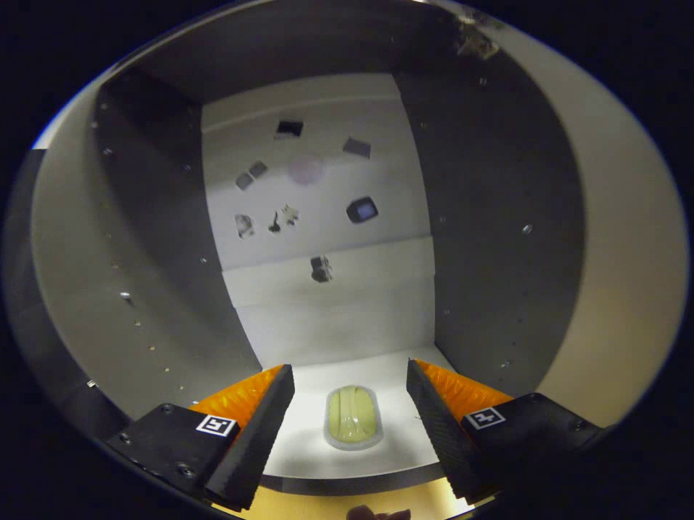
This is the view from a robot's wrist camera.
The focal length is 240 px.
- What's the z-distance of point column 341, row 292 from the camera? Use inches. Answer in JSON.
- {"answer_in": 14.2}
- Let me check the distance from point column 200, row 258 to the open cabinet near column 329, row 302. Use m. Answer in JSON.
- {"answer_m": 0.209}
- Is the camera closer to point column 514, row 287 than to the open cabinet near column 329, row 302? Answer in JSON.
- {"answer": true}
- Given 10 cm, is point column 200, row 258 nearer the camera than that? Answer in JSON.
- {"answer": false}
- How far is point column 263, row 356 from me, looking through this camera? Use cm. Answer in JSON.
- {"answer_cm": 37.9}
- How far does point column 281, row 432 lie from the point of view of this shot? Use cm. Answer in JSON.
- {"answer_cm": 22.7}
